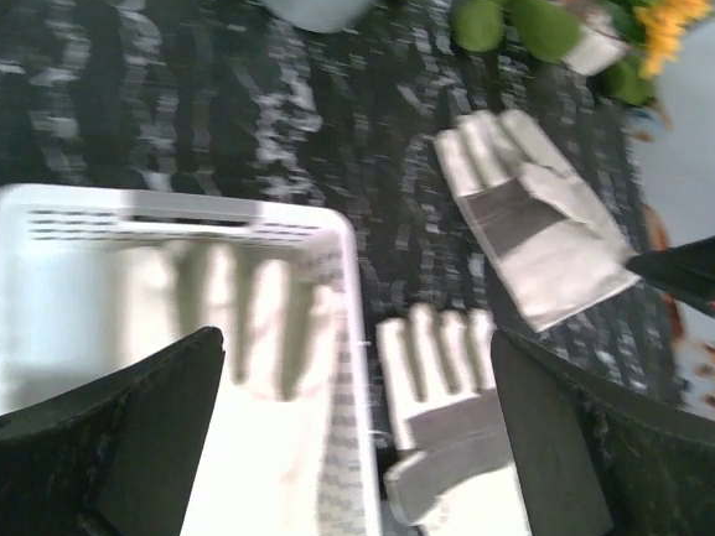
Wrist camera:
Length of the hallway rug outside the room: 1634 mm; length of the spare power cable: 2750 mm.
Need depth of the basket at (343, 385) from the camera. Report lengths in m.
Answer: approx. 0.336 m
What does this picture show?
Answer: Pale gloves with grey patches lie on a dark marbled surface beside a white plastic basket with more gloves in it, with dark gripper jaws at the edges and part of a plant at the top right.
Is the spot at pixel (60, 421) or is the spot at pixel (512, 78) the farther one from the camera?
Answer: the spot at pixel (512, 78)
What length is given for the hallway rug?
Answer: 1634 mm
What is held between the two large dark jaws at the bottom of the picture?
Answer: Nothing that can be seen
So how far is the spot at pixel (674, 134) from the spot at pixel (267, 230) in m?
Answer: approx. 0.742 m
